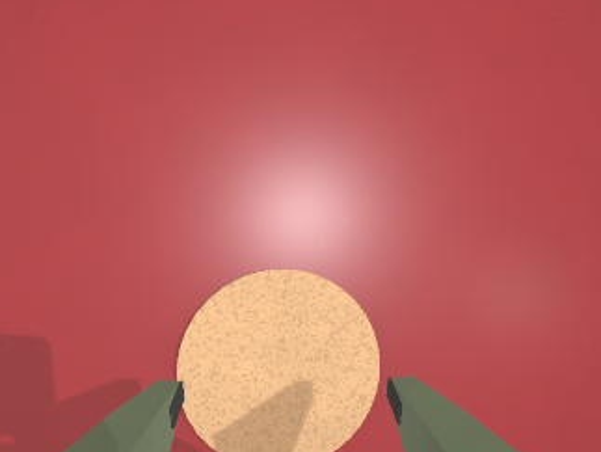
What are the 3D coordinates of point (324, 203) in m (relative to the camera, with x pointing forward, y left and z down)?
(0.216, -0.011, -0.010)

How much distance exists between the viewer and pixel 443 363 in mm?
224

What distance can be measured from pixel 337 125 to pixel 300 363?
4.22 inches

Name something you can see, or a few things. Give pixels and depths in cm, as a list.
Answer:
- coaster (278,369): 20.1 cm

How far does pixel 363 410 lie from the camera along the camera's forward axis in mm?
208

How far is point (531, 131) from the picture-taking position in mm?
249

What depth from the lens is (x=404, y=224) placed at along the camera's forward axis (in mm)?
224

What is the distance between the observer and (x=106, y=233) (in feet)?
0.631

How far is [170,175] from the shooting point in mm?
201

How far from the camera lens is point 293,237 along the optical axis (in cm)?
21.1

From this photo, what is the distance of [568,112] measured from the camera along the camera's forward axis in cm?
25.8

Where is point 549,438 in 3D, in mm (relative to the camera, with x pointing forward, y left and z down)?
(237, -144, 119)
